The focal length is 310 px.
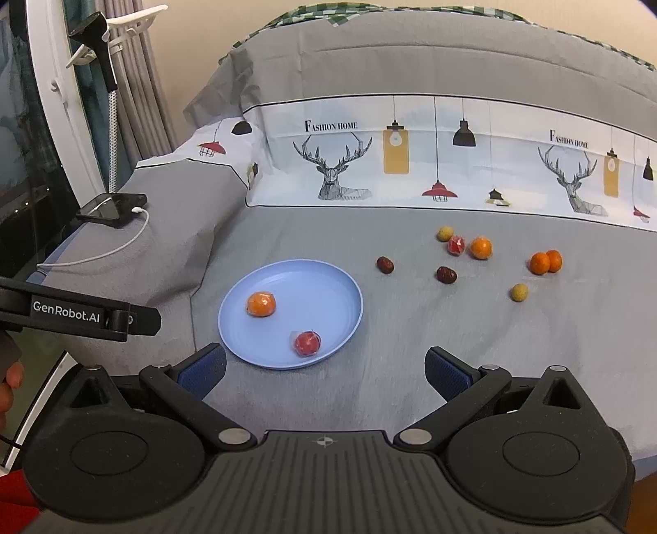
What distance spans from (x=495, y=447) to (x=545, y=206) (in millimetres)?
713

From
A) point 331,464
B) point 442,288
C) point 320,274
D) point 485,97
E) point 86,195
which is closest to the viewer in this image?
point 331,464

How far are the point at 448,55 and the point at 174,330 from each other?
77.8 cm

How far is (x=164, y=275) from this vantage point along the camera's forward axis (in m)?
0.40

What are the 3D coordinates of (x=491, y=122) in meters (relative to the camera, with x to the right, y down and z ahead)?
(0.384, -0.359, 0.580)

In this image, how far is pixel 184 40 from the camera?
29.73 inches

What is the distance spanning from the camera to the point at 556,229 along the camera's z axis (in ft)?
1.63

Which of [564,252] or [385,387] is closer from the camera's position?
[385,387]

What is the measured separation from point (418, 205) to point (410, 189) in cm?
6.2

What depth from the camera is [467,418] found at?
63 mm

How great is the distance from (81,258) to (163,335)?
168 millimetres

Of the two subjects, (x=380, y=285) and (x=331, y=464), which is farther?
(x=380, y=285)

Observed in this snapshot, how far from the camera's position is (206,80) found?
2.818ft

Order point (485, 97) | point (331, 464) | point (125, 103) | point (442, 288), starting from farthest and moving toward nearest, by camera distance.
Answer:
1. point (125, 103)
2. point (485, 97)
3. point (442, 288)
4. point (331, 464)

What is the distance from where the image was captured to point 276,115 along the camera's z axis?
684 mm

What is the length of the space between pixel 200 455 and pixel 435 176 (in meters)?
0.72

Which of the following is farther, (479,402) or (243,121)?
(243,121)

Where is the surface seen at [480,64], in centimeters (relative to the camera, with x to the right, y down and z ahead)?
(35.6, -48.8, 52.1)

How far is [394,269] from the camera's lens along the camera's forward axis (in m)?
0.48

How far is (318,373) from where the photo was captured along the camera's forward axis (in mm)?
351

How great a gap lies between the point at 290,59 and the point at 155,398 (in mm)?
784

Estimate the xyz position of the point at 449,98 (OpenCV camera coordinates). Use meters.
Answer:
(0.282, -0.409, 0.585)

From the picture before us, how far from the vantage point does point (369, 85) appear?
61.6cm
